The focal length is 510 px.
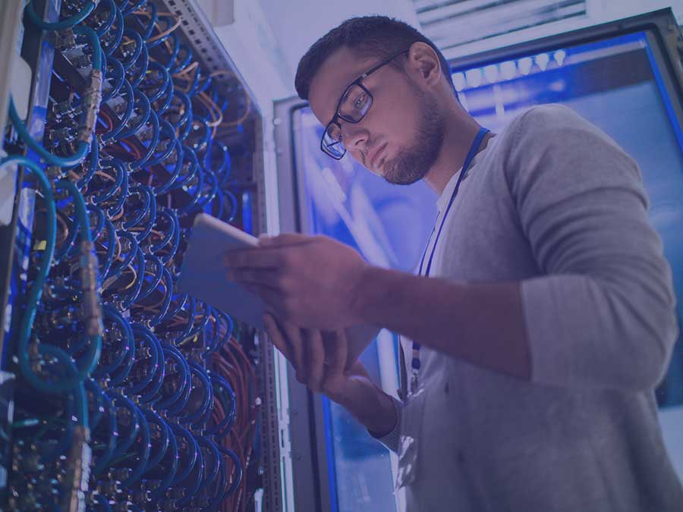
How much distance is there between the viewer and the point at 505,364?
0.64 meters

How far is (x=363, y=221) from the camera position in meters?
1.98

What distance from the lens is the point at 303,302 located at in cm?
70

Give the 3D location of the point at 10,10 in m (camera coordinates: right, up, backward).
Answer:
(-0.54, 0.40, -0.83)

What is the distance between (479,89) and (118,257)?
1.30 meters

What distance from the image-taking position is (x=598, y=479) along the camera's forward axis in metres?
0.69

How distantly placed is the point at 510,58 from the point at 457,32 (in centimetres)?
22

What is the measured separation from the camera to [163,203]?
4.72ft

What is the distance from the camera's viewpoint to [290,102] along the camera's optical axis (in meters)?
1.75

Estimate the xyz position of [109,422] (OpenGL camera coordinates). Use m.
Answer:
(-0.41, -0.29, -0.90)

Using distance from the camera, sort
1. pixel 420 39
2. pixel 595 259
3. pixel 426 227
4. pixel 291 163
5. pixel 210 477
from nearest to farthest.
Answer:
pixel 595 259
pixel 210 477
pixel 420 39
pixel 291 163
pixel 426 227

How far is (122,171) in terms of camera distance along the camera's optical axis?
1.07m

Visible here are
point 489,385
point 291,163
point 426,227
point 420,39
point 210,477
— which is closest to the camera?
point 489,385

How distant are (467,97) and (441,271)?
1059 millimetres

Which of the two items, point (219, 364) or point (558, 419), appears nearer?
point (558, 419)

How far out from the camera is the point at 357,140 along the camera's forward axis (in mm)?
1253

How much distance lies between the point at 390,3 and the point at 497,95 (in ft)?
1.57

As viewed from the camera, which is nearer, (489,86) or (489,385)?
(489,385)

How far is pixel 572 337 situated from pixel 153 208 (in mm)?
924

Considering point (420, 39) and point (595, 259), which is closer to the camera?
point (595, 259)

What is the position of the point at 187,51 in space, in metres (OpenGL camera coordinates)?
(-0.45, 0.60, -1.49)

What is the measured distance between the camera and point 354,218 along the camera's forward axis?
6.36 feet

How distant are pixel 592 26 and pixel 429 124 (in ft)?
2.68
